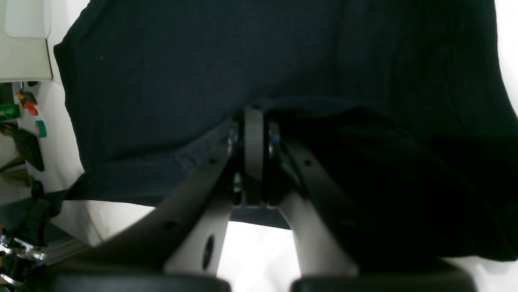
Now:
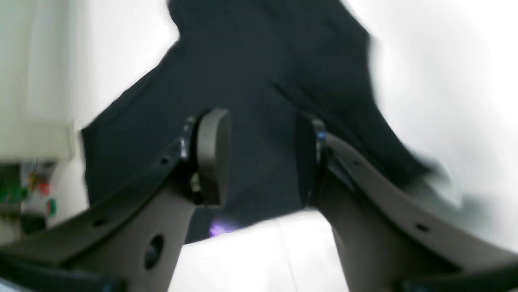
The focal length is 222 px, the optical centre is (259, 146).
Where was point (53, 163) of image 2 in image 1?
[37, 82]
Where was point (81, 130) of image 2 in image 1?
[55, 47]
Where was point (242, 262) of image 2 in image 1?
[237, 228]
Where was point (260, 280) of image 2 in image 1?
[255, 250]
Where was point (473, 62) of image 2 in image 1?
out of view
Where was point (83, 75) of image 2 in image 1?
out of view
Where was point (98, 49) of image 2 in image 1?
out of view
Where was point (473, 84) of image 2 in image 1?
out of view
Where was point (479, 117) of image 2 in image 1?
out of view
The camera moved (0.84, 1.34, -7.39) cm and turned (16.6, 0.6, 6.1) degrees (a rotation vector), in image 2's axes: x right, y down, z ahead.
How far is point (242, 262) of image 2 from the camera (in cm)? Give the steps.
Same point in image 1: (237, 228)
Lens distortion: small
Corrected for the turn = (237, 228) rotated by (-16.6, -0.6, -6.1) degrees = (245, 315)
Shift in y = 315 - 262 = 53 px
Pixels from centre = 315 - 146 = 169 px
Depth = (focal length × move down - pixels from centre × move ahead) / shift = (222 × 1.34 - 169 × (-7.39)) / 53 = (297.48 - (-1248.91)) / 53 = 1546.39 / 53 = 29.2 cm
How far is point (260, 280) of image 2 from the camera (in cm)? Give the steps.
Same point in image 1: (255, 250)
Lens distortion: small
Corrected for the turn = (255, 250) rotated by (-16.6, -0.6, -6.1) degrees = (269, 344)
Shift in y = 344 - 280 = 64 px
Pixels from centre = 344 - 146 = 198 px
Depth = (focal length × move down - pixels from centre × move ahead) / shift = (222 × 1.34 - 198 × (-7.39)) / 64 = (297.48 - (-1463.22)) / 64 = 1760.7 / 64 = 27.5 cm
